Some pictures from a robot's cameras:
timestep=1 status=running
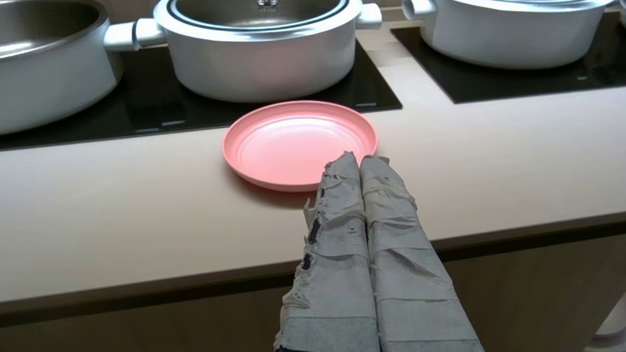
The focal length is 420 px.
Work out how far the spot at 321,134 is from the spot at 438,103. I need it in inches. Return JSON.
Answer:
{"value_in": 8.1}
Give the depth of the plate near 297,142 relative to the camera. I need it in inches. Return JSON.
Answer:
{"value_in": 22.2}
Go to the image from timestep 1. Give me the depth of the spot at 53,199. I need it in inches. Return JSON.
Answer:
{"value_in": 19.6}
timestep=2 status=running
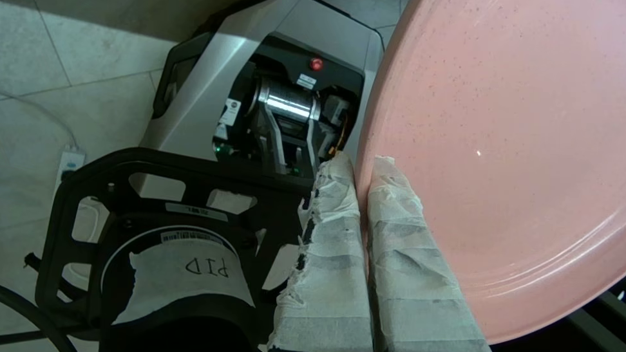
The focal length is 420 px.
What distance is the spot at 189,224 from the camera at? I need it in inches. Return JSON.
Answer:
{"value_in": 10.2}
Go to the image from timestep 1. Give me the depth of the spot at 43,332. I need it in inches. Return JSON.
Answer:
{"value_in": 16.1}
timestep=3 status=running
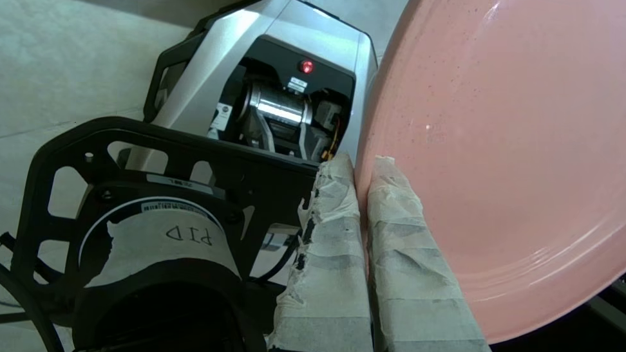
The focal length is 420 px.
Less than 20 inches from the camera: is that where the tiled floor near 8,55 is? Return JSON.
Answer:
{"value": false}
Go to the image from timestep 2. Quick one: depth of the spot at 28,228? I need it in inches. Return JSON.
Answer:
{"value_in": 46.9}
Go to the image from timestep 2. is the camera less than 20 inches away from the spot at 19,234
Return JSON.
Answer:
{"value": false}
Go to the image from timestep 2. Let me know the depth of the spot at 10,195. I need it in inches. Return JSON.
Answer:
{"value_in": 44.6}
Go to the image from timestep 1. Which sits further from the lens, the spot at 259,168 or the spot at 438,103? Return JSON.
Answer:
{"value": "spot at 438,103"}
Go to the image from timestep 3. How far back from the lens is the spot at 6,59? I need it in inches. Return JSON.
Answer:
{"value_in": 36.2}
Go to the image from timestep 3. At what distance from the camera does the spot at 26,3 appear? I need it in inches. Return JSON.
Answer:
{"value_in": 34.8}
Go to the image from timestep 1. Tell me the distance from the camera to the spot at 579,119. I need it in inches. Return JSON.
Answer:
{"value_in": 23.8}
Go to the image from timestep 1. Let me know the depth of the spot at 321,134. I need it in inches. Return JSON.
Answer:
{"value_in": 22.6}
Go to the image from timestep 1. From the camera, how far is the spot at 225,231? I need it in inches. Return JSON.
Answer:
{"value_in": 17.5}
